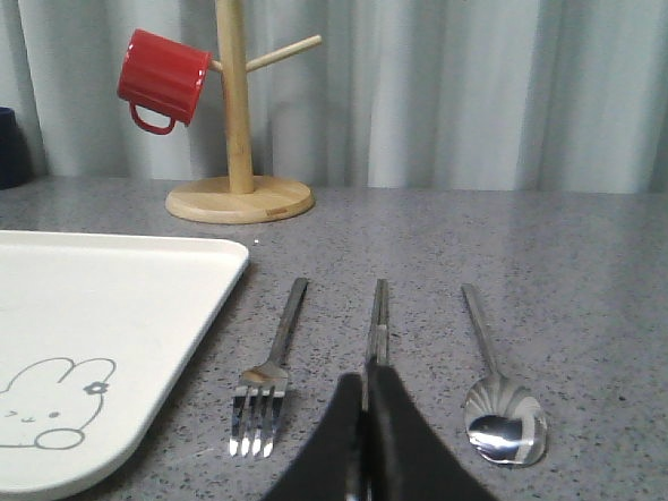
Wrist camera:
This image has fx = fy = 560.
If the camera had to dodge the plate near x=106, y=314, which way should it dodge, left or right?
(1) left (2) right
(2) right
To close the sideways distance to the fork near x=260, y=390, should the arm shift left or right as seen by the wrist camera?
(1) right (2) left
(2) left
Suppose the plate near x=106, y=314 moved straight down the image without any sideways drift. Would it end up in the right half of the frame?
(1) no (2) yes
(1) no
